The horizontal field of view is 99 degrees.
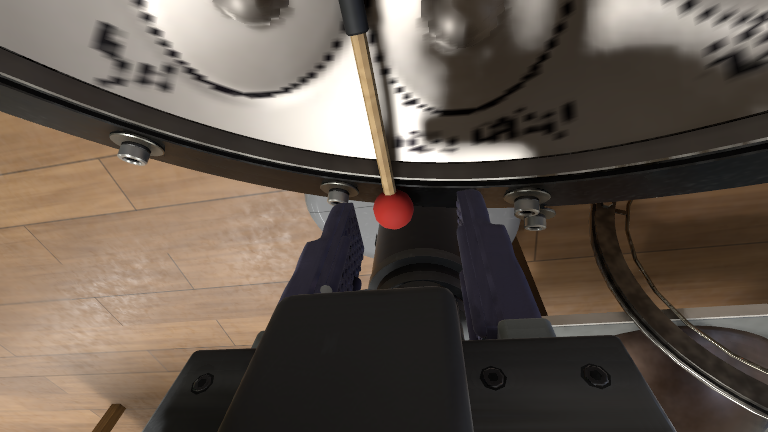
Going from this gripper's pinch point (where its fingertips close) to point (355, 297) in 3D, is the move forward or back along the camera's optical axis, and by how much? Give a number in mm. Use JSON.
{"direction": "back", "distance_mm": 102}

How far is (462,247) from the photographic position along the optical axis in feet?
0.374

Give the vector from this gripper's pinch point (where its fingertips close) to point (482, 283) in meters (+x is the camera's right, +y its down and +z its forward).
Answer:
(0.018, 0.017, -0.061)

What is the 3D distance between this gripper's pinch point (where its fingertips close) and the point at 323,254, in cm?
5.1

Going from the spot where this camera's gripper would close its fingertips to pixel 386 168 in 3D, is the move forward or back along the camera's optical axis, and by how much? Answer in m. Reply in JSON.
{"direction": "forward", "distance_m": 0.091}

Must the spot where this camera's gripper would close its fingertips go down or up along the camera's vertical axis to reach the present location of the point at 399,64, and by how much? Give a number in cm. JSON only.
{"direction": "up", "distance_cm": 10.9}

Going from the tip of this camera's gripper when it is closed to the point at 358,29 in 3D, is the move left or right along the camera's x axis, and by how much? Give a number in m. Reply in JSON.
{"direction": "left", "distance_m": 0.026}

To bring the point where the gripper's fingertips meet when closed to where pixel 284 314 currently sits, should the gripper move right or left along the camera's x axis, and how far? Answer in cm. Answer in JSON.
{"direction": "left", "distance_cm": 2.8}

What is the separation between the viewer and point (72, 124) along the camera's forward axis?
0.226 metres

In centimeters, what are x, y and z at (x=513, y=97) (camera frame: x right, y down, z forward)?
(8.9, -8.1, 22.7)

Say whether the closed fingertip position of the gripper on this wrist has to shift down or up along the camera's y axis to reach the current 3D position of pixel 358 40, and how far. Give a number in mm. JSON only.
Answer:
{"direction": "up", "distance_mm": 108}

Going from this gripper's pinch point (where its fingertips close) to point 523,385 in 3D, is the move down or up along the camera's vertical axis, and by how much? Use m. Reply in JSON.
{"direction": "down", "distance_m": 0.028}

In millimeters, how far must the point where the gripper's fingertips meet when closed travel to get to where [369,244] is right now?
619

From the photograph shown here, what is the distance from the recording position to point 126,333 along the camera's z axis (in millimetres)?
1537

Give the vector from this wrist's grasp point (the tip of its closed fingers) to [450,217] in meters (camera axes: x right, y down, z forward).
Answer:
(0.093, 0.000, 0.363)

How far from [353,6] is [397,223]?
14.8cm

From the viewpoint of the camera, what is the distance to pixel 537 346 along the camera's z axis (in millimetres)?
66

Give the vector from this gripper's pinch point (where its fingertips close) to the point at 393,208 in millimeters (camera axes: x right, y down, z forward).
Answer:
(-4, -9, 100)
